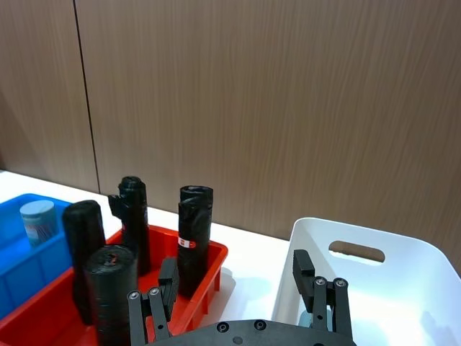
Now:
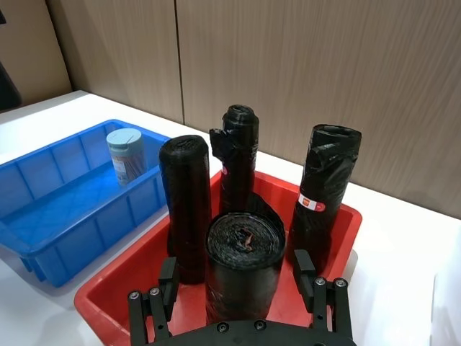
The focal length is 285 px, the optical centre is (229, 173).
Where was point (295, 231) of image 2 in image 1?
[179, 267]
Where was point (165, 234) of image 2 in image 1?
[70, 282]
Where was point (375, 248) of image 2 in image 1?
[250, 276]
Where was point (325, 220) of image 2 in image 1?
[198, 254]
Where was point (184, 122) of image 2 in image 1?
[99, 192]
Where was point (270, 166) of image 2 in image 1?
[174, 222]
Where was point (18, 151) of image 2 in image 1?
out of view
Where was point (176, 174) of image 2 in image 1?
[74, 228]
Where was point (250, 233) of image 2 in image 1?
[116, 255]
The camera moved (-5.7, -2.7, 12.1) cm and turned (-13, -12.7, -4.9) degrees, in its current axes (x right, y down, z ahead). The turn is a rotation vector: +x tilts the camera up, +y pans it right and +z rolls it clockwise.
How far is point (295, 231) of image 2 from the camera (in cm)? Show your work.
Match in image 1: (179, 267)
Lens distortion: small
Without the rotation = (179, 267) rotated by (13, 12.7, 4.9) degrees = (239, 196)
Shift in x = 239 - 295 = -56 px
Pixels from centre = 239 - 229 = 10 px
Depth = (focal length * move right - pixels from centre * move ahead) / shift = (285 * (-5.7) - 10 * 12.1) / (-56) = (-1624.5 - 121) / (-56) = -1745.5 / (-56) = 31.2 cm
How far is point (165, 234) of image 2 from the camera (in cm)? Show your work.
Match in image 1: (70, 282)
Lens distortion: small
Without the rotation = (70, 282) rotated by (13, 12.7, 4.9) degrees = (146, 197)
Shift in y = 197 - 234 = -37 px
Pixels from centre = 197 - 173 = 24 px
Depth = (focal length * move down - pixels from centre * move ahead) / shift = (285 * (-2.7) - 24 * 12.1) / (-37) = (-769.5 - 290.4) / (-37) = -1059.9 / (-37) = 28.6 cm
